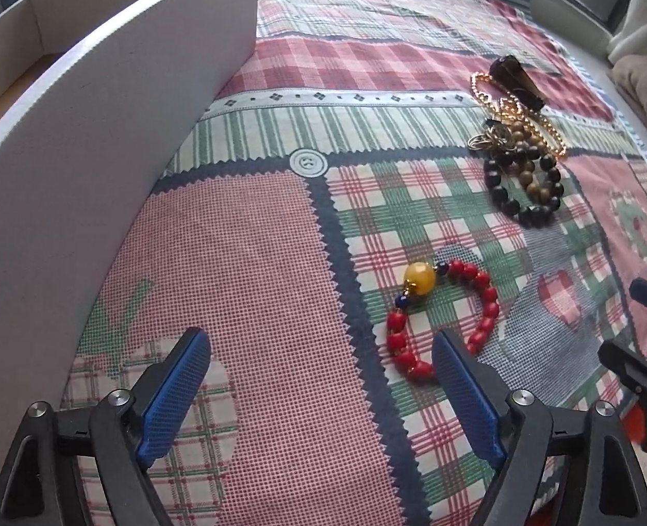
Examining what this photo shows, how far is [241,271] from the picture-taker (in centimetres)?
15.4

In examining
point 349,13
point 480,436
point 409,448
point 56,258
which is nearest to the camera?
point 480,436

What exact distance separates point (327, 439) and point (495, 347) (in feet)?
0.337

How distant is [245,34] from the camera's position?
0.662ft

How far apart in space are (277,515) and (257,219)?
14.8cm

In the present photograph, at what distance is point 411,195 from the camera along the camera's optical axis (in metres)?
0.190

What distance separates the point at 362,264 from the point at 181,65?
152 millimetres

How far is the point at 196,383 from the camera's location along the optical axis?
10.2cm

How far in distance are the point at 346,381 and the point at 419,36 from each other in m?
0.374

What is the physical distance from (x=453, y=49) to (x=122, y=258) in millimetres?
399

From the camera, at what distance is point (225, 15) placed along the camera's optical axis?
0.521ft

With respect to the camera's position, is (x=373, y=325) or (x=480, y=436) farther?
(x=373, y=325)

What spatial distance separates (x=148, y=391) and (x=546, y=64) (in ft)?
2.059

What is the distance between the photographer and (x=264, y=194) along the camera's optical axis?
0.174 meters

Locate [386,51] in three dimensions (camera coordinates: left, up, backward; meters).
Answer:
(-0.064, 0.211, -0.265)

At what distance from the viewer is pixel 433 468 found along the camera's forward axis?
0.121 meters

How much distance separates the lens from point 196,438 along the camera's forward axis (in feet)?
0.384

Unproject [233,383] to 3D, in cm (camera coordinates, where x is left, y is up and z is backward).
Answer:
(4.0, -5.4, -13.1)

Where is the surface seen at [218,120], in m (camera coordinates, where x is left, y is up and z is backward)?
(0.070, 0.095, -0.191)

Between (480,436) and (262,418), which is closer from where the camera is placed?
(480,436)

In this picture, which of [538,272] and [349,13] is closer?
[538,272]

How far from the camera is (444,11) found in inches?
14.26

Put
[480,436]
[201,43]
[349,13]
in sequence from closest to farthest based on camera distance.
[480,436], [201,43], [349,13]
